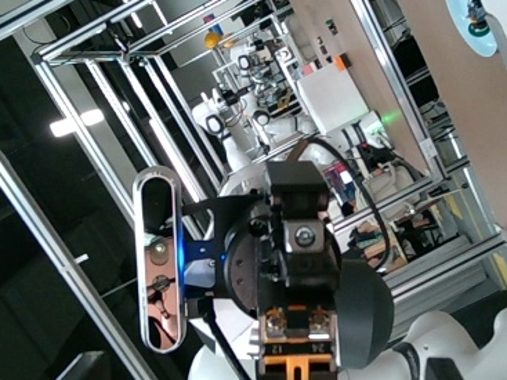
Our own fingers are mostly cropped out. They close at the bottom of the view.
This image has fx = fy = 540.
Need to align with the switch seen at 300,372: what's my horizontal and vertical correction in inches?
Right 0 in / down 3 in
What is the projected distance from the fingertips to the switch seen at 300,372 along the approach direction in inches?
Approx. 6 in
